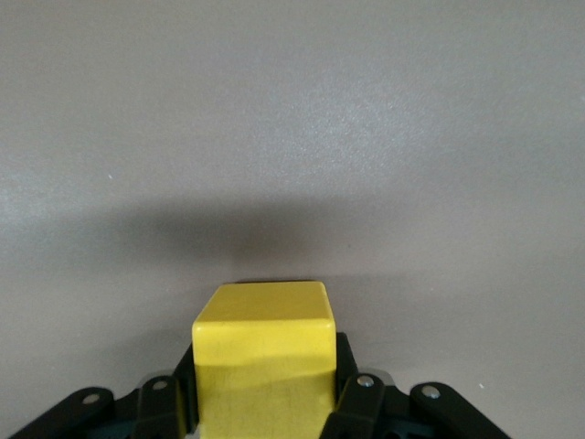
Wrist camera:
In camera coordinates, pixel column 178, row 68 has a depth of 160 mm.
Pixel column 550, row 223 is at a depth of 171 mm.
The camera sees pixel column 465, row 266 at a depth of 172 mm.
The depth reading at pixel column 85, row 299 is 171 mm.
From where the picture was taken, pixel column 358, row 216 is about 169 mm away.
